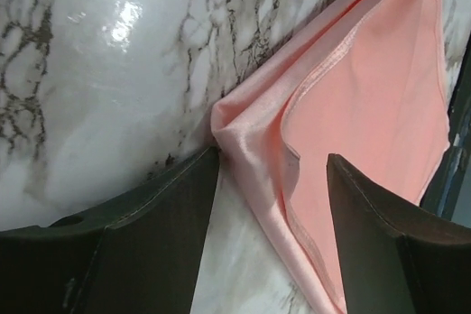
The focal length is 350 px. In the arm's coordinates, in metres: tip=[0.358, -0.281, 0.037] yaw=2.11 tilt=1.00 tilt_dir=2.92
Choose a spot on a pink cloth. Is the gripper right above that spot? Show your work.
Pink cloth: pixel (351, 89)
Spot straight below the gripper: (250, 157)
Error right in the picture: about 0.093 m
Error up in the picture: about 0.019 m
Picture right, in the arm's axes = (cos(yaw), sin(yaw)) = (cos(2.11), sin(2.11)) = (-0.513, 0.858)
Picture up, in the arm's axes = (-sin(yaw), cos(yaw)) = (-0.858, -0.513)
Move = error right * picture right + error up * picture up = 0.093 * (-0.513, 0.858) + 0.019 * (-0.858, -0.513) = (-0.064, 0.070) m
Goal = tip + move = (0.358, -0.281) + (-0.064, 0.070) = (0.294, -0.211) m
Distance to move = sqrt((-0.064)^2 + 0.070^2) = 0.095 m
Lined up (within 0.02 m)? 0.095 >= 0.02, so no
